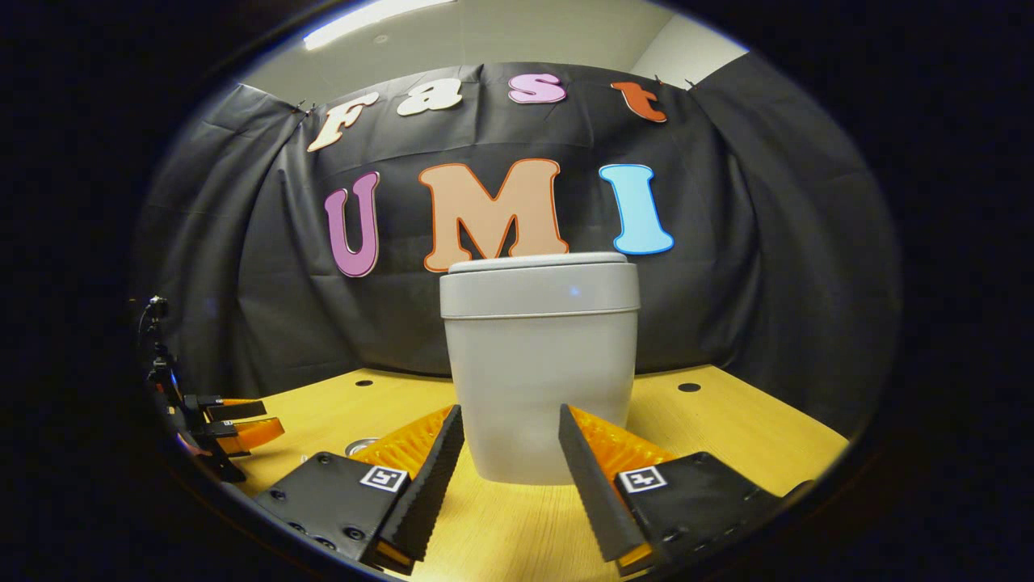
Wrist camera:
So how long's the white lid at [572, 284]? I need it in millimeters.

184 mm.

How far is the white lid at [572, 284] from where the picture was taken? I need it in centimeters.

21.3 cm.

